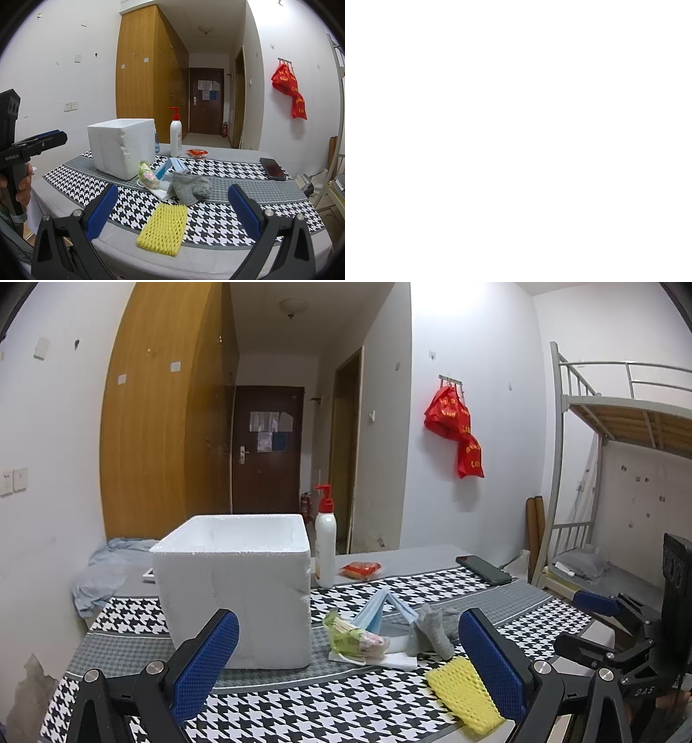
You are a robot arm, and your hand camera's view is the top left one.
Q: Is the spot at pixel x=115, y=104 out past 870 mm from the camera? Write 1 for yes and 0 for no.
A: 1
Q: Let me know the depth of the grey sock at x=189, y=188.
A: 29 cm
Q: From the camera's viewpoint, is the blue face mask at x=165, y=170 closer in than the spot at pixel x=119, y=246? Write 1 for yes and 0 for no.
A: 0
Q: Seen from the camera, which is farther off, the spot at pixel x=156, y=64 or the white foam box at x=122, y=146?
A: The spot at pixel x=156, y=64
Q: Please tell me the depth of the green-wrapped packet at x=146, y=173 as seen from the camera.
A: 33 cm
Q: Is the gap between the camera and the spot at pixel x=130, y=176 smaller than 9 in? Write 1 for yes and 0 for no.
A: 0
